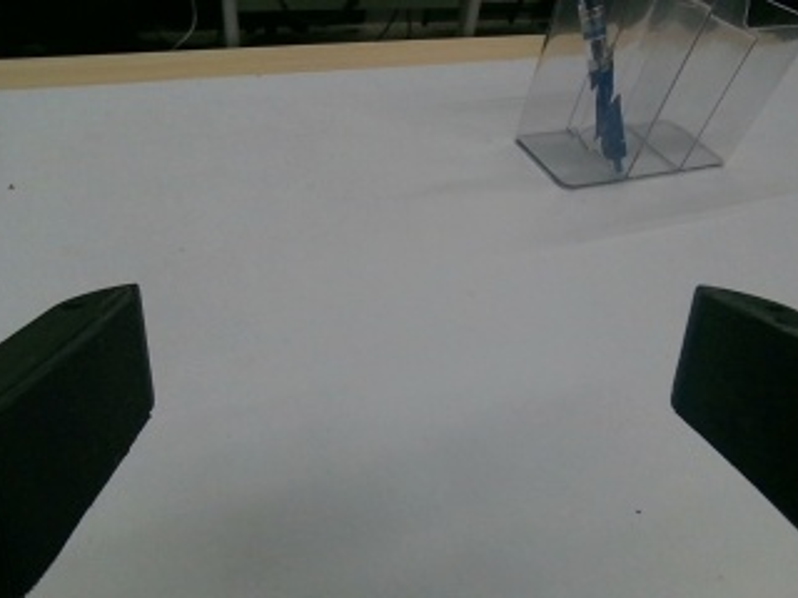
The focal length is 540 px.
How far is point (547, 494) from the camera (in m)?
0.178
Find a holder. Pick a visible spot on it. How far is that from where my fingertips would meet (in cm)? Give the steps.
Where the fingertips would meet: at (425, 330), depth ≈ 11.2 cm
Holder: at (662, 68), depth ≈ 27.3 cm
Forward = object depth - fingertip depth = 27.3 - 11.2 = 16.1 cm
Right of the fingertips ≈ 13.6 cm
Down from the fingertips ≈ -12.4 cm
Straight-line distance = √(forward² + right² + down²) = √(16.1² + 13.6² + (-12.4)²) = 24.5 cm
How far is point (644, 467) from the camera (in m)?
0.189
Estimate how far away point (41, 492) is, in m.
0.062
